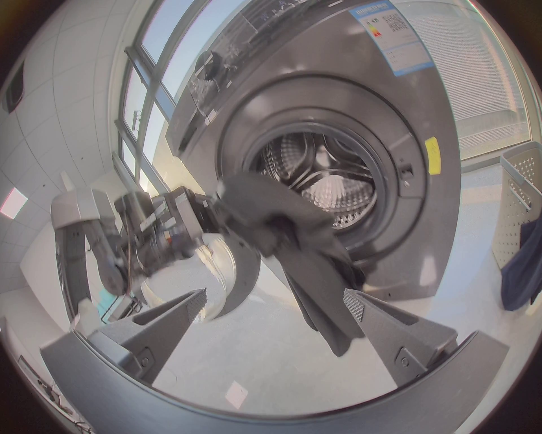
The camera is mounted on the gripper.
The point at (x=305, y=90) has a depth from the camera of 17 centimeters.
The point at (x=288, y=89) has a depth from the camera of 18 centimeters.
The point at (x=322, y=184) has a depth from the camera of 57 centimeters.
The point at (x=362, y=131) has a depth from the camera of 18 centimeters.
